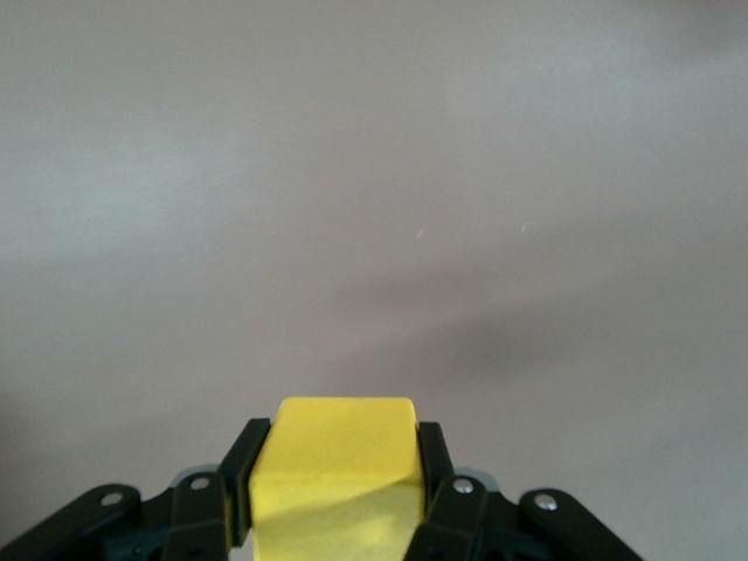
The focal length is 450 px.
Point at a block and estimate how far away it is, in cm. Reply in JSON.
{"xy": [336, 479], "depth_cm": 12.3}
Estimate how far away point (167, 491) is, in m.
0.12
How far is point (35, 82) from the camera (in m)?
0.36
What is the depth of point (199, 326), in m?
0.40
